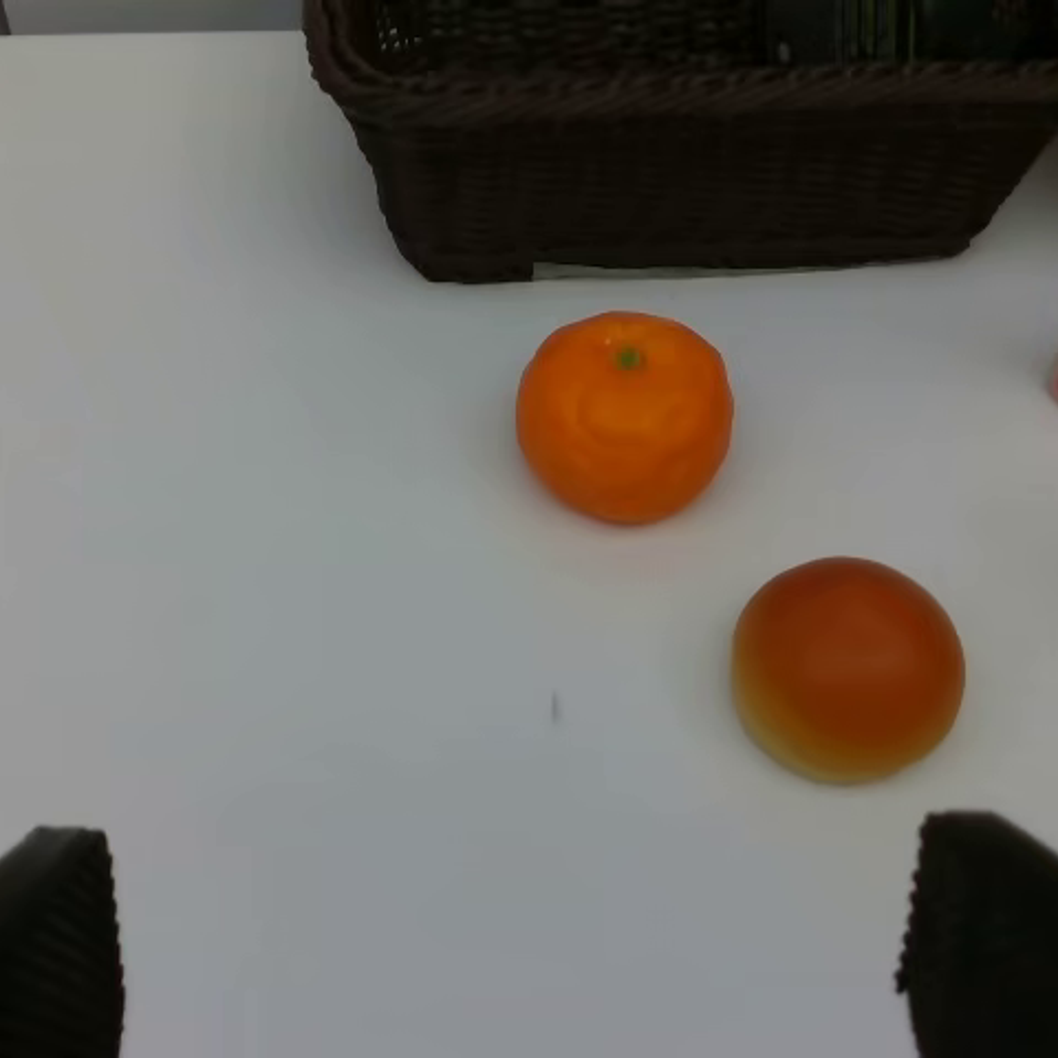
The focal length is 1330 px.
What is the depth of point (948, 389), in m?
0.475
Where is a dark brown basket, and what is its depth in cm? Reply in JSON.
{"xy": [704, 197], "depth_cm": 47.0}
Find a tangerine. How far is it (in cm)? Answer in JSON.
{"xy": [627, 413], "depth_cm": 41.2}
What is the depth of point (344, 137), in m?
0.553
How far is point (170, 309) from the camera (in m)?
0.490
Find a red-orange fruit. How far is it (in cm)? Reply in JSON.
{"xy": [851, 668], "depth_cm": 35.5}
